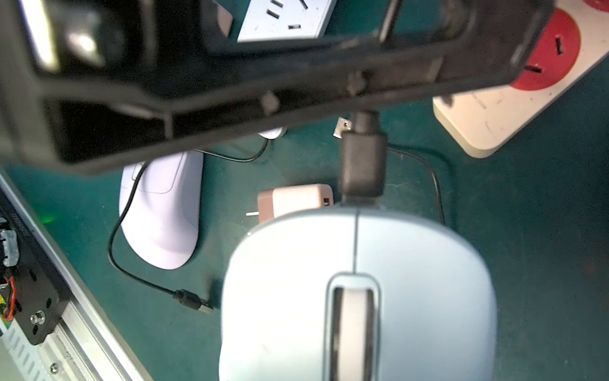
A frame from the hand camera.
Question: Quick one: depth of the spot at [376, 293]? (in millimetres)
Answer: about 60 mm

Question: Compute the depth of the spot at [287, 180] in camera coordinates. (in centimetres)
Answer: about 23 cm

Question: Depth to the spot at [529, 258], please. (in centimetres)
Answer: about 16 cm

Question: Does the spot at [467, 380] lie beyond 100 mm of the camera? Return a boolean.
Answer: false

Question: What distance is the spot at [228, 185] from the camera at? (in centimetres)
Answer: about 25 cm

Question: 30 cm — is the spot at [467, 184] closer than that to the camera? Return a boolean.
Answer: true

